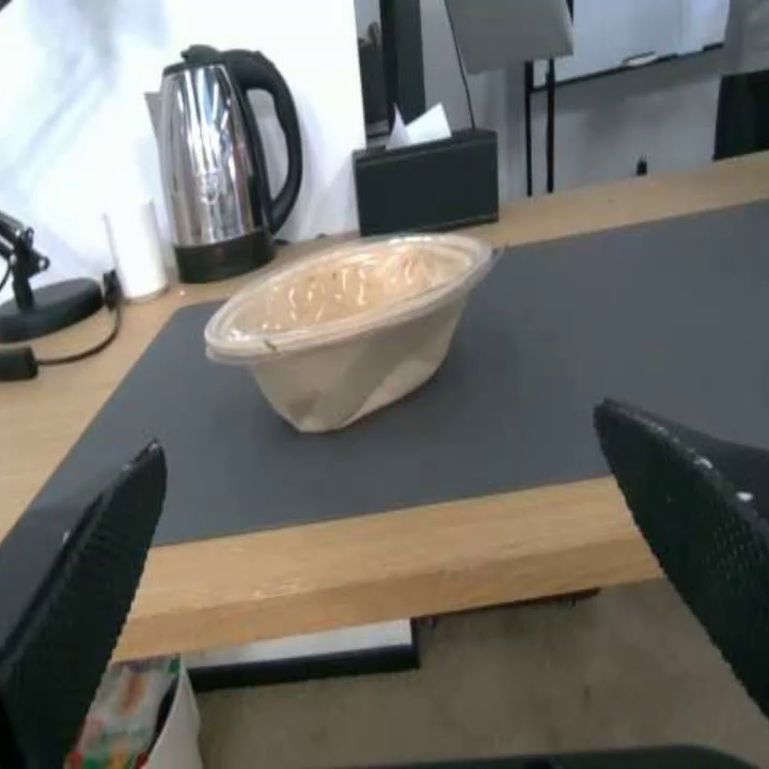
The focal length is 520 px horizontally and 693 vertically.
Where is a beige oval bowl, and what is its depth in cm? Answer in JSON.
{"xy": [340, 332], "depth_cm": 29.1}
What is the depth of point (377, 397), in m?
0.354
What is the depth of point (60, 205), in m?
0.875
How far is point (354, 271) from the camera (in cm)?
42.6
